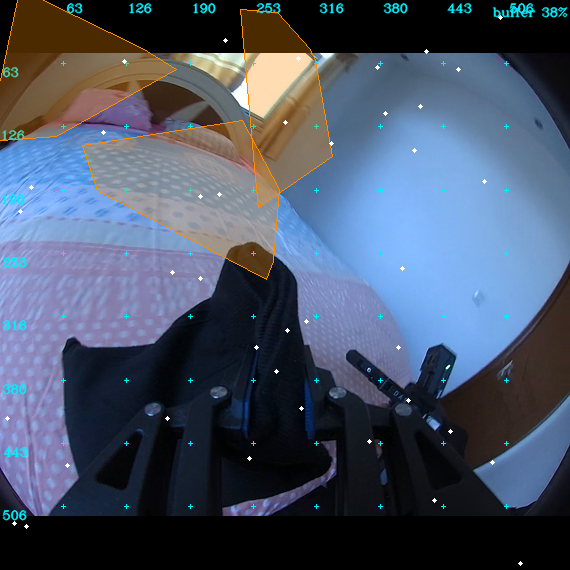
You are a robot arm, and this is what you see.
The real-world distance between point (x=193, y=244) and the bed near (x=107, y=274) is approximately 194 millimetres.
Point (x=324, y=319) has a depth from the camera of 486 millimetres.
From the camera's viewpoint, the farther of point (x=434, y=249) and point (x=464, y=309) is point (x=434, y=249).
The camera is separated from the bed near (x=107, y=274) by 244 millimetres.
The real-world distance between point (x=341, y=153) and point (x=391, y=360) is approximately 1918 millimetres.
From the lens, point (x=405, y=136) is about 1237 millimetres away.
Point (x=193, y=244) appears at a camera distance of 408 millimetres.
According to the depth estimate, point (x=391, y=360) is 553 millimetres from the camera.
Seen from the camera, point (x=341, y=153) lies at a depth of 1682 millimetres.
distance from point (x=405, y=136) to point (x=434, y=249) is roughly 1030 millimetres
